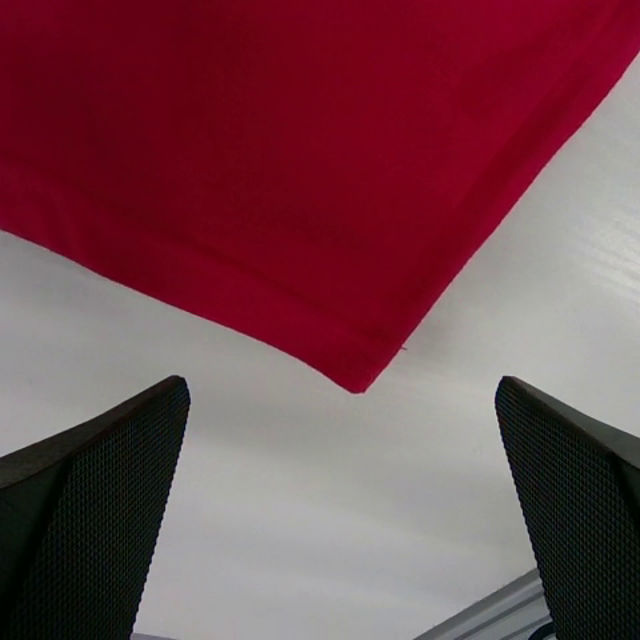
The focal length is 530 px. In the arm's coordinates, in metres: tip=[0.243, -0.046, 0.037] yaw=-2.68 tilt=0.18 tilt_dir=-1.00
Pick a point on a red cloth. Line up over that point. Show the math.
Red cloth: pixel (286, 167)
Spot straight below the gripper: (343, 341)
Offset right in the image ≈ -0.014 m
Offset up in the image ≈ 0.056 m
Image right, in the arm's axes = (cos(yaw), sin(yaw)) = (cos(-2.68), sin(-2.68)) = (-0.895, -0.445)
Image up, in the arm's axes = (-sin(yaw), cos(yaw)) = (0.445, -0.895)
Move = offset right * image right + offset up * image up = -0.014 * (-0.895, -0.445) + 0.056 * (0.445, -0.895) = (0.037, -0.044) m
New position = tip + move = (0.243, -0.046) + (0.037, -0.044) = (0.280, -0.090) m
Distance to move = sqrt(0.037^2 + (-0.044)^2) = 0.057 m
Lined up to begin with (within 0.02 m)? 0.057 >= 0.02, so no
